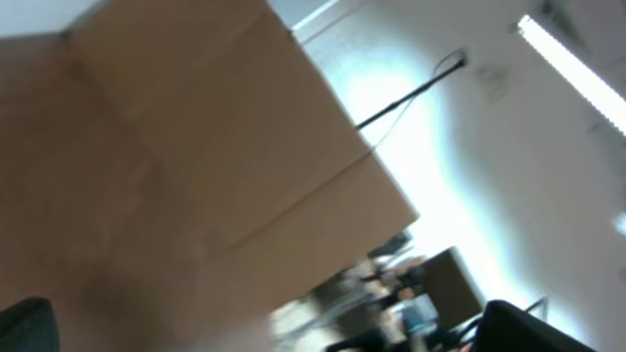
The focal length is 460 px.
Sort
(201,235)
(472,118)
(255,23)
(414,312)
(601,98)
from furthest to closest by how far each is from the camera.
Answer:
1. (472,118)
2. (601,98)
3. (201,235)
4. (255,23)
5. (414,312)

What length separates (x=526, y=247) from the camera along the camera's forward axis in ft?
13.391

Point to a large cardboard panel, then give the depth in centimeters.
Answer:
(218,120), 98.2 centimeters

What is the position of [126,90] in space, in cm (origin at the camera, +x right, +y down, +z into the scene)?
(-40.5, -18.6, 94.1)

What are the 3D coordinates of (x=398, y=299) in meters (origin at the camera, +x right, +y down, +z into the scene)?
(0.477, 0.700, 2.665)

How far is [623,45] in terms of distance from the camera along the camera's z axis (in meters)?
3.256

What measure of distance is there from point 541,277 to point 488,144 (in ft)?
4.327

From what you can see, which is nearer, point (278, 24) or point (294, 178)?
point (278, 24)

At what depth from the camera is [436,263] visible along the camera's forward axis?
2.809 meters

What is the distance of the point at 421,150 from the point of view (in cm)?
379.9

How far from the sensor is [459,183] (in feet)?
12.762

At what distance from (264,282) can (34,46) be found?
721mm

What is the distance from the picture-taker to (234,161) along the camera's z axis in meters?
1.015

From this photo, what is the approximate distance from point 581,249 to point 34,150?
4429 mm

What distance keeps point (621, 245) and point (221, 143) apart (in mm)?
4211

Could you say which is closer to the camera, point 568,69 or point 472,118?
point 568,69

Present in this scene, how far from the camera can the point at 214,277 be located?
3.036 feet

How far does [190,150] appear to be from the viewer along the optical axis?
39.24 inches
